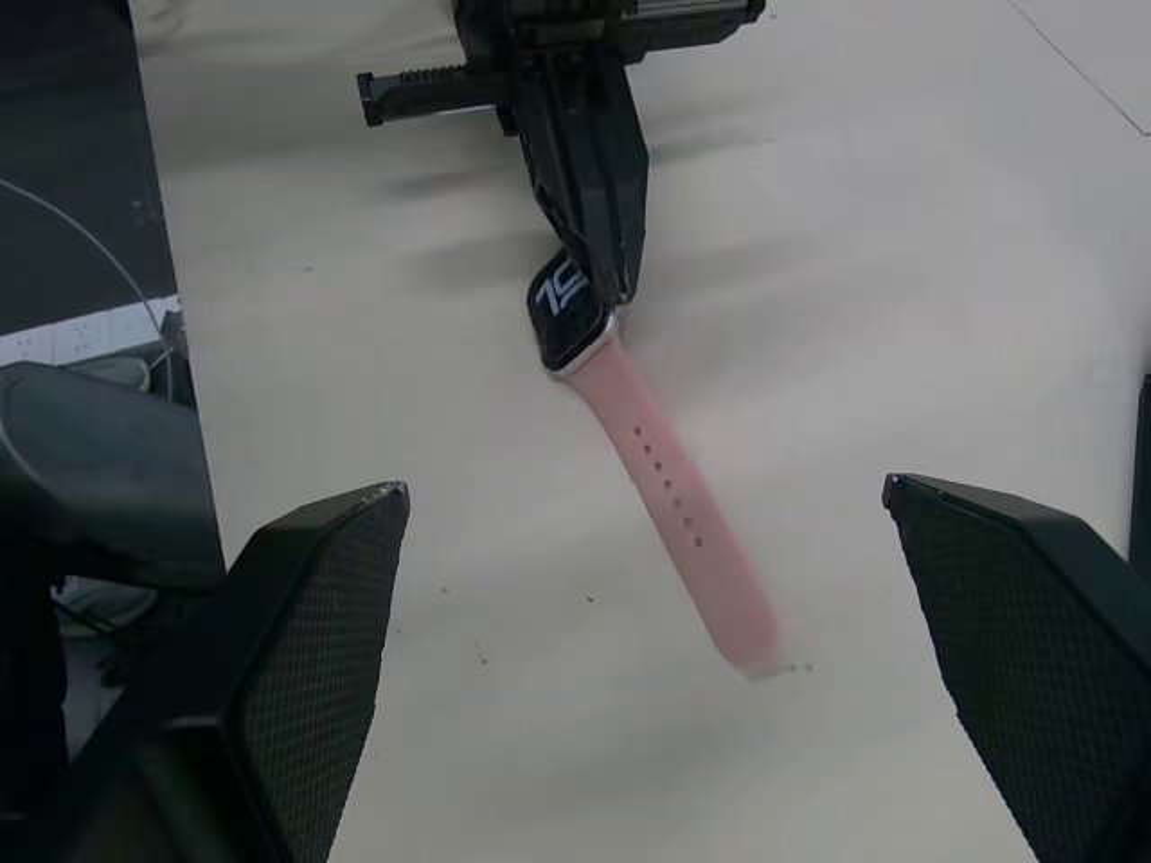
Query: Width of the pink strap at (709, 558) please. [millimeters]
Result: roughly 19 mm
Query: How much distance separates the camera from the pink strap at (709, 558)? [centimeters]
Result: Its depth is about 20.8 cm.
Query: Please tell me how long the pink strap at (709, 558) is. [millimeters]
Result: It's about 109 mm long.
